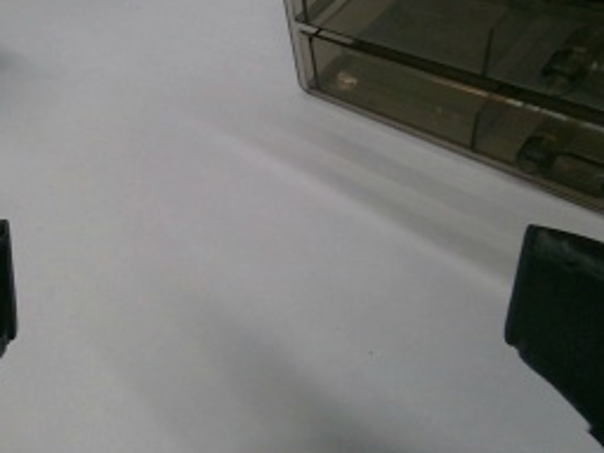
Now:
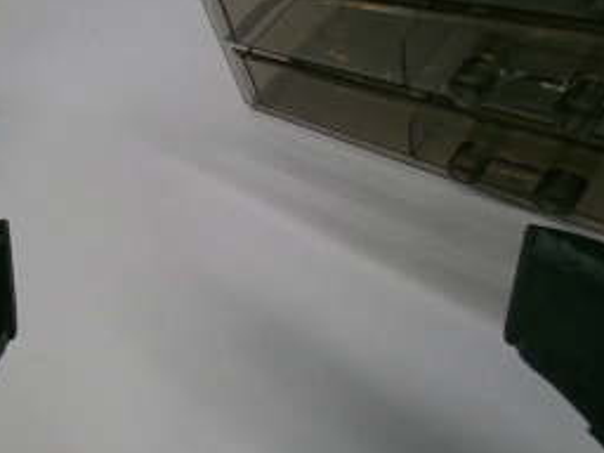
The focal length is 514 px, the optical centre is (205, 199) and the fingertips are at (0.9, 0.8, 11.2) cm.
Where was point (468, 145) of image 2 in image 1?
[536, 137]
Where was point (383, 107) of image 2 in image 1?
[449, 96]
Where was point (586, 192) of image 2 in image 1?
out of view
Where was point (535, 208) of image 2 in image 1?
[596, 203]
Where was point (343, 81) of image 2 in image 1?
[412, 67]
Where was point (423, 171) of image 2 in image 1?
[481, 163]
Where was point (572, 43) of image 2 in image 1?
out of view
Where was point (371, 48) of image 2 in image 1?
[454, 35]
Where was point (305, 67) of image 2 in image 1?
[372, 51]
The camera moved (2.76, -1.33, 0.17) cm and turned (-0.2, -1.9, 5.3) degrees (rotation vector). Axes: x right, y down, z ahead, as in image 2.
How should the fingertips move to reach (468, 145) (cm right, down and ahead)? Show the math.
Match in image 1: (536, 137)
Lens distortion: small
With the camera's turn undone = (536, 137) rotated by (0.2, 1.9, -5.3) degrees = (553, 102)
Shift in x = 553 − 468 = 85 px
Pixels from centre = 553 − 205 = 348 px
Depth = (focal length × move right − pixels from centre × move ahead) ÷ shift = (514 × 2.76 − 348 × 0.17) ÷ 85 = (1418.64 − 59.16) ÷ 85 = 1359.48 ÷ 85 = 16.0 cm
Right of the camera = (x − centre x) × depth ÷ focal length = (468 − 205) × 16.0 ÷ 514 = 8.2 cm
Down from the camera = (y − centre y) × depth ÷ focal length = (145 − 199) × 16.0 ÷ 514 = -1.7 cm
Offset = (right, down, depth) − fingertips = (8.2, -1.7, 16.0) − (0.9, 0.8, 11.2) = (7.3, -2.5, 4.8) cm
Between the fingers? no
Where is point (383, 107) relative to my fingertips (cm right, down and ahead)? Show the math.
Match in image 1: (449, 96)
Lens distortion: small
With the camera's turn undone = (449, 96) rotated by (0.2, 1.9, -5.3) degrees = (459, 69)
Shift in x = 459 − 383 = 76 px
Pixels from centre = 459 − 205 = 254 px
Depth = (focal length × move right − pixels from centre × move ahead) ÷ shift = (514 × 2.76 − 254 × 0.17) ÷ 76 = (1418.64 − 43.18) ÷ 76 = 1375.46 ÷ 76 = 18.1 cm
Right of the camera = (x − centre x) × depth ÷ focal length = (383 − 205) × 18.1 ÷ 514 = 6.3 cm
Down from the camera = (y − centre y) × depth ÷ focal length = (107 − 199) × 18.1 ÷ 514 = -3.2 cm
Offset = (right, down, depth) − fingertips = (6.3, -3.2, 18.1) − (0.9, 0.8, 11.2) = (5.4, -4.0, 6.9) cm
Between the fingers? no
